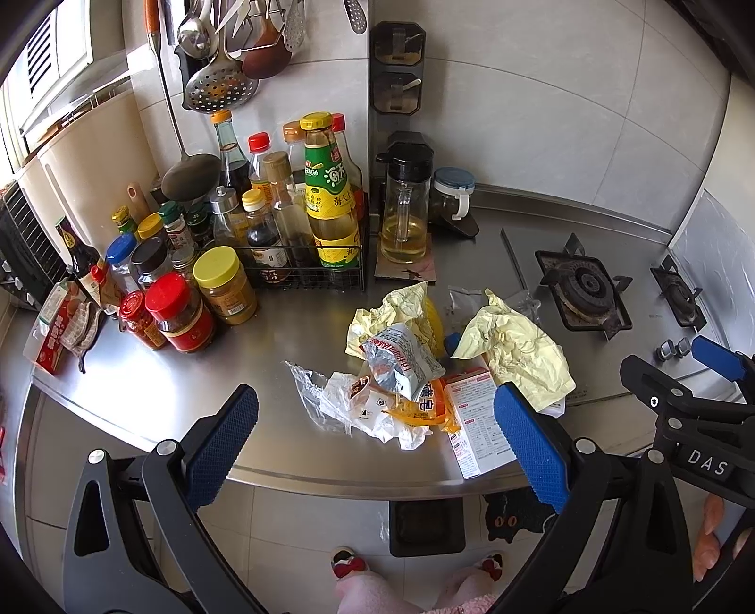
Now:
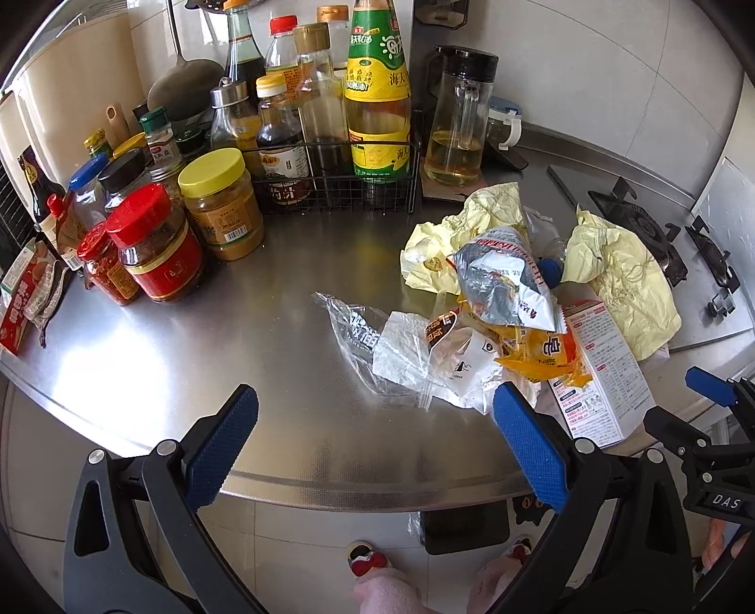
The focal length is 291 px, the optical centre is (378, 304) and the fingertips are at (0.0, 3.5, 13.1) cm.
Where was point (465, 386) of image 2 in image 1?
[372, 424]
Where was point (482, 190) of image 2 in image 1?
[395, 292]
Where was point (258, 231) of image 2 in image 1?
[252, 305]
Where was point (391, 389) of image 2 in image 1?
[330, 422]
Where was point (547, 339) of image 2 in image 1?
[422, 400]
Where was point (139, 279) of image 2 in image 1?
[170, 339]
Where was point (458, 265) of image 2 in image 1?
[366, 351]
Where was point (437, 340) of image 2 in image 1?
[354, 394]
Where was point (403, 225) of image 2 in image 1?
[358, 298]
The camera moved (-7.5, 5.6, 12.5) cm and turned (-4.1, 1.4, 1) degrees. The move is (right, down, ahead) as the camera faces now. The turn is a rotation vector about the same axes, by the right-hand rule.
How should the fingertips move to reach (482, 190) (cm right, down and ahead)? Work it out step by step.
Match in image 1: (395, 292)
Lens distortion: too large to triangulate
Estimated depth ≈ 21.8 cm
Right of the camera ≈ 8.7 cm
Down from the camera ≈ -9.5 cm
From the fingertips = (right, down, depth) − fingertips = (8.7, -9.5, 21.8) − (0.0, 3.5, 13.1) = (8.7, -13.0, 8.7) cm
Would the fingertips close on that exact spot? no
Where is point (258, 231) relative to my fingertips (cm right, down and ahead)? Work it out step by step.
Match in image 1: (252, 305)
Lens distortion: too large to triangulate
Estimated depth ≈ 29.7 cm
Right of the camera ≈ -13.2 cm
Down from the camera ≈ -8.1 cm
From the fingertips = (right, down, depth) − fingertips = (-13.2, -8.1, 29.7) − (0.0, 3.5, 13.1) = (-13.2, -11.6, 16.6) cm
Would the fingertips close on that exact spot? no
